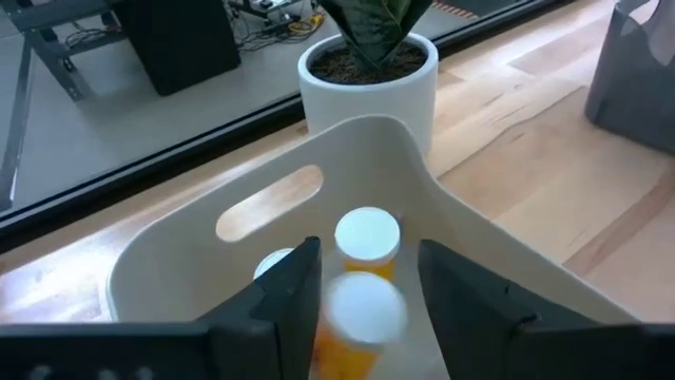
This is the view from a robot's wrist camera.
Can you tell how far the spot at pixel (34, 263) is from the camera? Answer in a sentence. The range from the camera to the spot at pixel (34, 263) is 23.5 centimeters.
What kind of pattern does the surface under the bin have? Wood grain
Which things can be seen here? There are orange bottles with white lids, a beige bin, a potted plant, a grey container and black gripper fingers.
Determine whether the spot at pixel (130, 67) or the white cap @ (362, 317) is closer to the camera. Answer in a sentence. Of the spot at pixel (130, 67) and the white cap @ (362, 317), the one in front from the camera's view is the white cap @ (362, 317).
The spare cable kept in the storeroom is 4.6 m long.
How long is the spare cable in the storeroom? 4.6 m
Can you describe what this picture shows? A black gripper reaches into a beige bin holding white-capped orange bottles, with a potted plant behind it next to a window.
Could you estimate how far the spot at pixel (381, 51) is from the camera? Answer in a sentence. From where the picture was taken, the spot at pixel (381, 51) is about 21.7 centimeters away.
